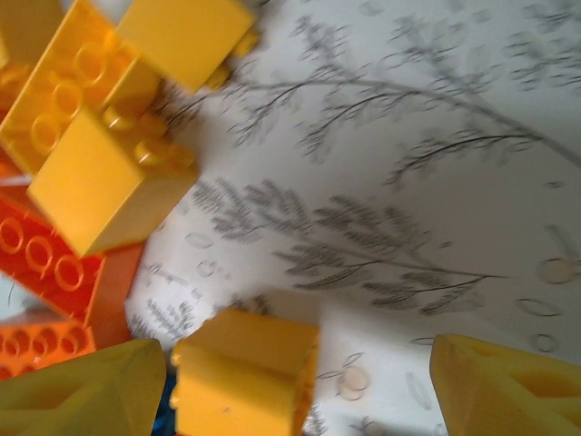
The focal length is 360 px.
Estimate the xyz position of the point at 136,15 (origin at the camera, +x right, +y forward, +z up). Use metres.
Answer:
(-0.045, 0.101, 0.058)

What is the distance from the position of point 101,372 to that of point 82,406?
1.2 centimetres

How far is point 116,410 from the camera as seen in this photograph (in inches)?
2.77

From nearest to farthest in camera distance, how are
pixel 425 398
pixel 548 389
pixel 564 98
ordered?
pixel 548 389
pixel 564 98
pixel 425 398

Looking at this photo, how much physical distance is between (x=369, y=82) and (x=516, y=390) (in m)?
0.091

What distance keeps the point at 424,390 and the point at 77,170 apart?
136mm

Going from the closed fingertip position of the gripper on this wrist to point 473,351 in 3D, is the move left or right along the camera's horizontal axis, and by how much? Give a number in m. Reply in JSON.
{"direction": "right", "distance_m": 0.039}

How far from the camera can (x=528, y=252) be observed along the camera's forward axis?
0.106 metres

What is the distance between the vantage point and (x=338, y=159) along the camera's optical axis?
0.119 m

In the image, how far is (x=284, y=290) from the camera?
13.1cm

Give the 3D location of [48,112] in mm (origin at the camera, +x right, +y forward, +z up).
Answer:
(-90, 129, 39)

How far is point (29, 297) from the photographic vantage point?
17.1 centimetres

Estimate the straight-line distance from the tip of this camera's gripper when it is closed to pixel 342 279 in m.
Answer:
0.037

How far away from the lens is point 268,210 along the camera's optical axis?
129 millimetres

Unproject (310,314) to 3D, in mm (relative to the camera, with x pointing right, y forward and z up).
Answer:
(6, 129, -35)

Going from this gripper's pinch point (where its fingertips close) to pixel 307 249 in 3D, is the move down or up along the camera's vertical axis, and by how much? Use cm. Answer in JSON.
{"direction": "up", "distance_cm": 2.4}

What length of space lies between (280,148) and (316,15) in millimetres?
45

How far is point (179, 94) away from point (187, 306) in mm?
84

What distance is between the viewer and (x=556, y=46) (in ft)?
0.319

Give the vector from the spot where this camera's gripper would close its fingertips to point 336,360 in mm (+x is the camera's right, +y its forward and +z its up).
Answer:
(14, 35, -16)

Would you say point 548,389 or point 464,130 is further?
point 464,130

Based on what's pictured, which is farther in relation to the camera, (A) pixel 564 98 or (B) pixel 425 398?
(B) pixel 425 398

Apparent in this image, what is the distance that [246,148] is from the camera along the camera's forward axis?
12.9cm

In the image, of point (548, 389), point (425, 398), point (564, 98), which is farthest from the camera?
point (425, 398)

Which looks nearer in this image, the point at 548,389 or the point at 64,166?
the point at 548,389

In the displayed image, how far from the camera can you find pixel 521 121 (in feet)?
0.335

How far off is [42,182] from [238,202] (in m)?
0.066
